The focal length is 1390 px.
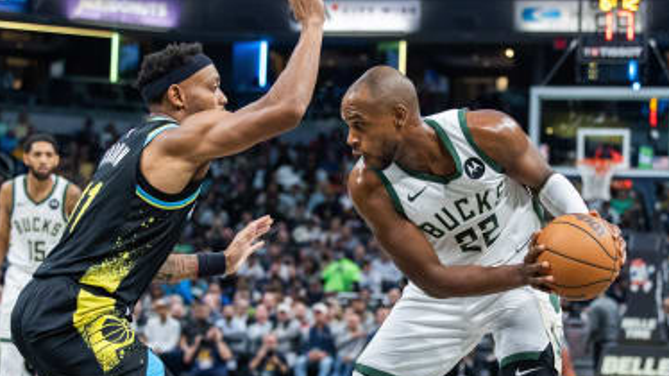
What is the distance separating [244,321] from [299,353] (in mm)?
1143

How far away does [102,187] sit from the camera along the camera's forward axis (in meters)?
5.08

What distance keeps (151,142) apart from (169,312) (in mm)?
14978

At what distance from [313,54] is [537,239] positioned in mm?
1061

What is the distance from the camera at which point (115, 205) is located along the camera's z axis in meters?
5.03

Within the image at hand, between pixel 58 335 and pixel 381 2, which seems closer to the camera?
pixel 58 335

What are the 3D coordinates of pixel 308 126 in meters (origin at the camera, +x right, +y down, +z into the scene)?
(-0.66, -1.56, 35.26)

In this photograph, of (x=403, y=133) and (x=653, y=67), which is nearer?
(x=403, y=133)

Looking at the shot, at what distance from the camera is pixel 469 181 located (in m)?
5.72

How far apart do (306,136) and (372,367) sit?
96.4 feet

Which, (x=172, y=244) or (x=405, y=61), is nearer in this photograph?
(x=172, y=244)

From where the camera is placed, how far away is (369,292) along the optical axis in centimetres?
2262

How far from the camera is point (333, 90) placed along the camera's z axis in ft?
120

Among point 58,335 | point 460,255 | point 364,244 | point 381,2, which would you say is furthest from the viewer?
point 381,2

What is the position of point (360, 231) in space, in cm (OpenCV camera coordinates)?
(53, 89, 2839)

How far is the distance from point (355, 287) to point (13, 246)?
46.1 feet

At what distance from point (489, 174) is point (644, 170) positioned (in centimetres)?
1632

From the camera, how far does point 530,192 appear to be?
6.06 metres

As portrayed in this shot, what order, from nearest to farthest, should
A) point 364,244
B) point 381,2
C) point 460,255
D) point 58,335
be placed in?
1. point 58,335
2. point 460,255
3. point 364,244
4. point 381,2

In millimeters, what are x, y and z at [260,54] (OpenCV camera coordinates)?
(-1974, -3540, 37062)

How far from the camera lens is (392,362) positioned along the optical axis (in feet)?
19.6

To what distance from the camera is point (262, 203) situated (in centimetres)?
3016

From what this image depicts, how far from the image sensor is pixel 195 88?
5.32 meters
